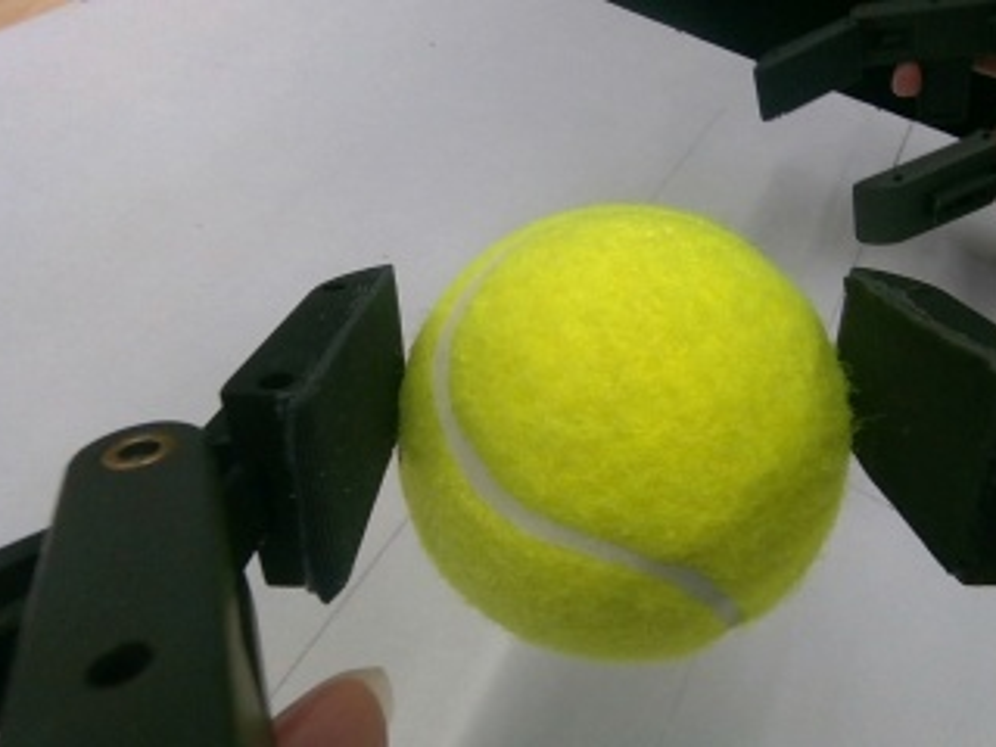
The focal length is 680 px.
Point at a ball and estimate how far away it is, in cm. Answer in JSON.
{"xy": [624, 459], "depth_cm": 6.7}
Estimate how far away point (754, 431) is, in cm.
6.9
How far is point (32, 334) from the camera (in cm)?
21.8
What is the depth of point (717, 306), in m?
0.072
